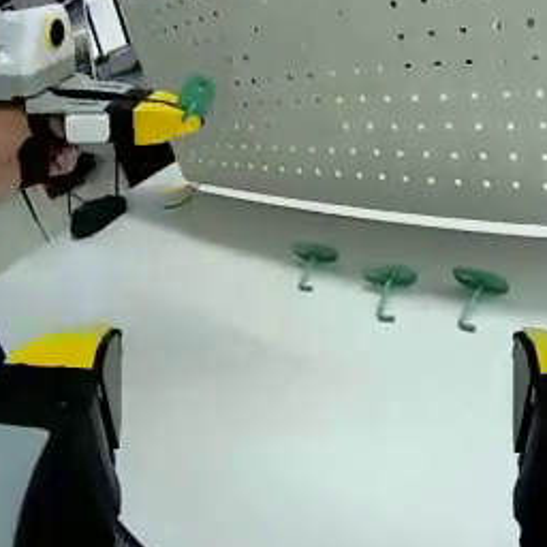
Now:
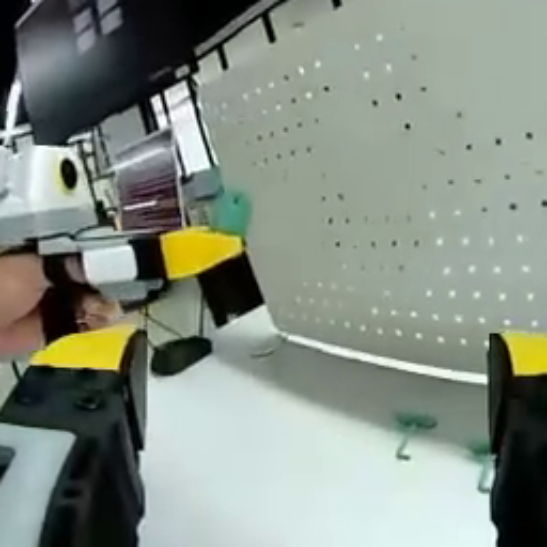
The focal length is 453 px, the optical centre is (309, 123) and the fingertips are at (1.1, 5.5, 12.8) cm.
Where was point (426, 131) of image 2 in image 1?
out of view
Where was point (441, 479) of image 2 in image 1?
[344, 313]
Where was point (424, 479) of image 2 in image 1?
[328, 314]
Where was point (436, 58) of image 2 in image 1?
out of view
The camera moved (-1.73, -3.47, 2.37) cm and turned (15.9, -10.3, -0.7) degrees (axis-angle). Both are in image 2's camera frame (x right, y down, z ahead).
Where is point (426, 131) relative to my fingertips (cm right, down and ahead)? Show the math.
In image 1: out of view, so can't triangulate
Estimated depth ~ 35.5 cm
Right of the camera ~ 9.4 cm
Down from the camera ~ 0.6 cm
From the fingertips = (right, down, depth) - fingertips = (9.4, 0.6, 35.5) - (1.1, 5.5, 12.8) = (8.3, -4.9, 22.7) cm
Between the fingers? no
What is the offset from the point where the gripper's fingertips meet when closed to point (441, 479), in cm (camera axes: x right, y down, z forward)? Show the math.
In image 1: (344, 313)
Lens distortion: too large to triangulate
Estimated depth ~ 25.0 cm
Right of the camera ~ 9.8 cm
Down from the camera ~ 26.6 cm
From the fingertips = (right, down, depth) - fingertips = (9.8, 26.6, 25.0) - (1.1, 5.5, 12.8) = (8.7, 21.1, 12.2) cm
Between the fingers? no
